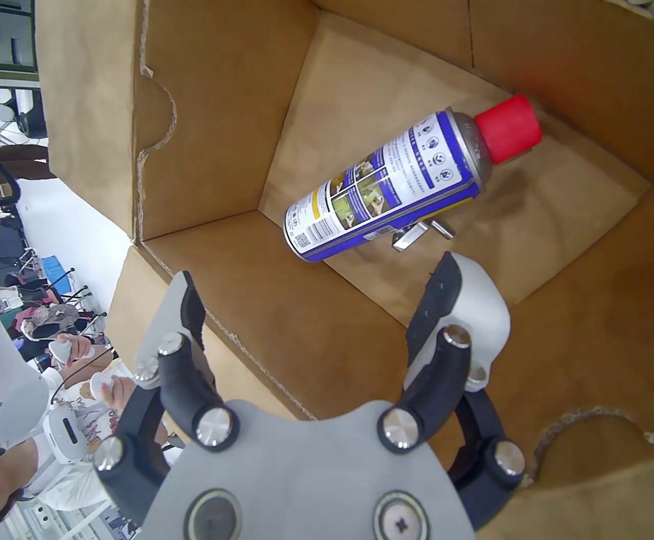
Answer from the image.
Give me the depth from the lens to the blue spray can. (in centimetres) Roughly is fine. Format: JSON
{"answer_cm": 17}
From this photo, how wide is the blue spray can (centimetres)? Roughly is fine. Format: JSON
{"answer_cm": 6}
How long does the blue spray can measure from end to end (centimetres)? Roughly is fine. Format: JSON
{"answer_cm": 20}
